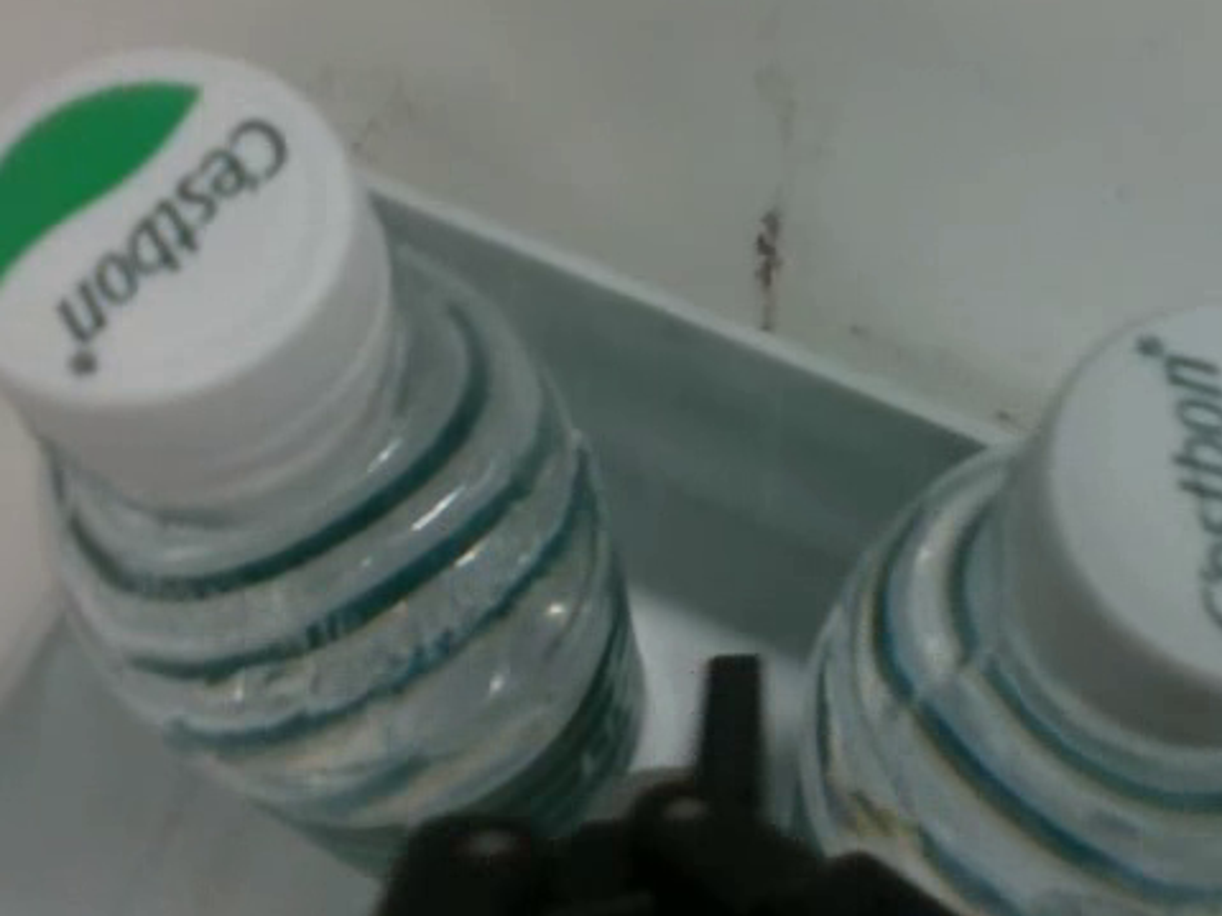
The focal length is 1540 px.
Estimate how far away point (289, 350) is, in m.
0.119
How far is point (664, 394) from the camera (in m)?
0.282
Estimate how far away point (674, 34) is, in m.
0.359
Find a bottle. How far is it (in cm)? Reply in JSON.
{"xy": [338, 562], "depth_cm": 14.6}
